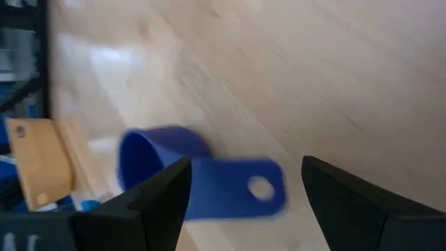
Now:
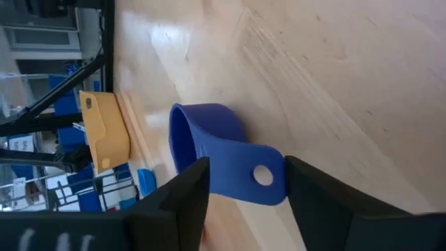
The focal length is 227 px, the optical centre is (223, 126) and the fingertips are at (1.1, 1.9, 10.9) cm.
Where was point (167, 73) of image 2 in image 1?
[109, 97]
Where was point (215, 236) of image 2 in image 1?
out of view
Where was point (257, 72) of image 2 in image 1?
[194, 97]
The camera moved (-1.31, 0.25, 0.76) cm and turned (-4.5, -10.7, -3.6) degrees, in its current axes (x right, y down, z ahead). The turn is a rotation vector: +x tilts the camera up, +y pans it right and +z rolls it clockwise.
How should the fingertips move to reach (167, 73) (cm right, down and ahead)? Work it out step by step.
Match in image 1: (109, 97)
Lens distortion: small
With the camera's turn undone = (109, 97) rotated by (4.5, 10.7, 3.6) degrees = (159, 76)
Shift in x = 159 - 167 = -8 px, too small to triangulate
Estimated depth ≈ 29.3 cm
Right of the camera = (x - centre x) × depth / focal length = (167 - 223) × 29.3 / 227 = -7.2 cm
Down from the camera = (y - centre y) × depth / focal length = (73 - 126) × 29.3 / 227 = -6.8 cm
Offset = (right, down, depth) - fingertips = (-7.2, -6.8, 29.3) - (1.1, 1.9, 10.9) = (-8.3, -8.7, 18.4) cm
Would the fingertips close on that exact spot? no
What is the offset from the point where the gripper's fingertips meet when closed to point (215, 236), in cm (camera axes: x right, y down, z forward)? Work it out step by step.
Match in image 1: out of view, so can't triangulate
Estimated depth ≈ 26.1 cm
Right of the camera = (x - centre x) × depth / focal length = (215 - 223) × 26.1 / 227 = -0.9 cm
Down from the camera = (y - centre y) × depth / focal length = (236 - 126) × 26.1 / 227 = 12.6 cm
Offset = (right, down, depth) - fingertips = (-0.9, 12.6, 26.1) - (1.1, 1.9, 10.9) = (-2.0, 10.7, 15.2) cm
Would the fingertips close on that exact spot? no
